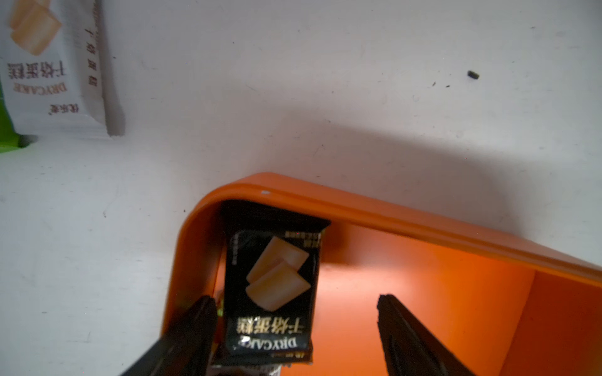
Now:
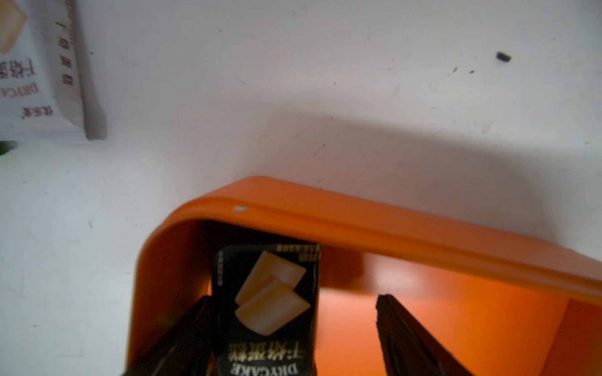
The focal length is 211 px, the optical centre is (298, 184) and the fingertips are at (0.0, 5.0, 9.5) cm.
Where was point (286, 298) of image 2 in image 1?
[291, 278]
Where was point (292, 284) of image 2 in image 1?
[296, 266]
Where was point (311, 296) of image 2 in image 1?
[311, 278]
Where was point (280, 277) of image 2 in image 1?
[286, 259]
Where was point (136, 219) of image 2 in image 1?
[149, 210]
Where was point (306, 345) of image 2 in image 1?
[305, 321]
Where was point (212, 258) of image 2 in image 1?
[228, 240]
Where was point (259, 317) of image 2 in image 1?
[266, 294]
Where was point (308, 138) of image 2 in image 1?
[309, 139]
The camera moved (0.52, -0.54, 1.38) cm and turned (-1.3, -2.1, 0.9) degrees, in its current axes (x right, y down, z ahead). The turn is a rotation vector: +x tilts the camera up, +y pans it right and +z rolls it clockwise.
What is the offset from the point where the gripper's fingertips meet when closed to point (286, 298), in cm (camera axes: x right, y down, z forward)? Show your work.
Same point in image 1: (291, 278)
Lens distortion: small
Without the rotation = (291, 278) rotated by (1.3, 2.1, -0.9) degrees = (300, 272)
Shift in y = 272 − 298 = -26 px
Pixels from centre = 272 − 184 = 88 px
Depth = (focal length × move down − pixels from centre × move ahead) / shift = (211 × (-0.54) − 88 × 1.38) / (-26) = (-113.94 − 121.44) / (-26) = -235.38 / (-26) = 9.1 cm
Right of the camera ≈ -0.5 cm
Down from the camera ≈ 4.6 cm
Offset = (right, down, depth) − fingertips = (-0.5, 4.6, 9.1) − (0.0, 5.0, 9.5) = (-0.5, -0.4, -0.4) cm
Is that point where the fingertips would close? yes
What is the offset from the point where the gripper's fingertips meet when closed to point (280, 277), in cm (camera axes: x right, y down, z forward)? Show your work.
Same point in image 1: (286, 259)
Lens distortion: small
Without the rotation = (286, 259) rotated by (1.3, 2.1, -0.9) degrees = (295, 254)
Shift in y = 254 − 277 = -23 px
Pixels from centre = 254 − 184 = 70 px
Depth = (focal length × move down − pixels from centre × move ahead) / shift = (211 × (-0.54) − 70 × 1.38) / (-23) = (-113.94 − 96.6) / (-23) = -210.54 / (-23) = 9.2 cm
Right of the camera ≈ -0.8 cm
Down from the camera ≈ 3.8 cm
Offset = (right, down, depth) − fingertips = (-0.8, 3.8, 9.2) − (0.0, 5.0, 9.5) = (-0.8, -1.2, -0.3) cm
Is that point where the fingertips would close? maybe
